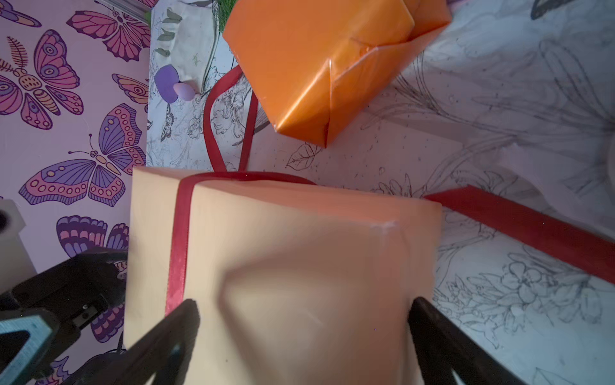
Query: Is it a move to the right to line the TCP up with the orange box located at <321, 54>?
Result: yes
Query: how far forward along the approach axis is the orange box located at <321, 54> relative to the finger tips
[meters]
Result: 0.100 m
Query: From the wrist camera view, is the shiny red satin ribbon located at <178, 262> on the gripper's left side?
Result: yes
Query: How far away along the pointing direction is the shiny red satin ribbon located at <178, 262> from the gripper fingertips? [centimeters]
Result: 3.9 cm
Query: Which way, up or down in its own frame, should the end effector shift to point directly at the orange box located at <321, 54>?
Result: up
